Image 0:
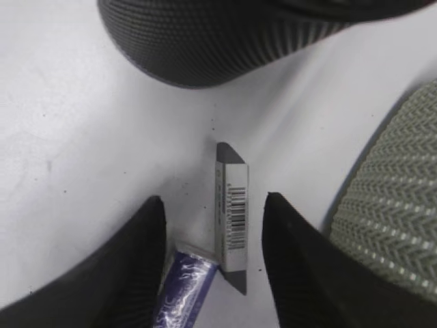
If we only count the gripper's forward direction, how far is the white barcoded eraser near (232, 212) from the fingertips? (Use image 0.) About 19 mm.
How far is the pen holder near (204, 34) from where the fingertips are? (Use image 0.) 70 mm.
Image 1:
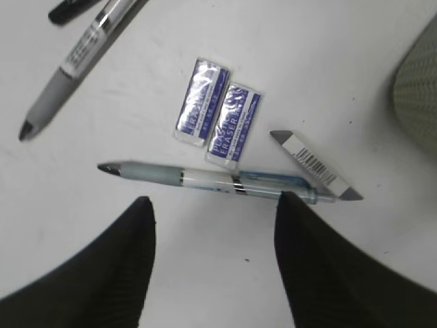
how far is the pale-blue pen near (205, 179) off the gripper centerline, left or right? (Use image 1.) 5 mm to the left or so.
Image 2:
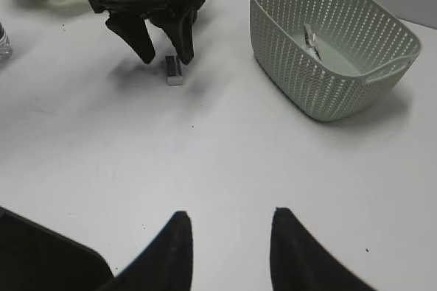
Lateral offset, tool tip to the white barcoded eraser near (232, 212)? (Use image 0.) 7 mm to the right to line up with the white barcoded eraser near (232, 212).
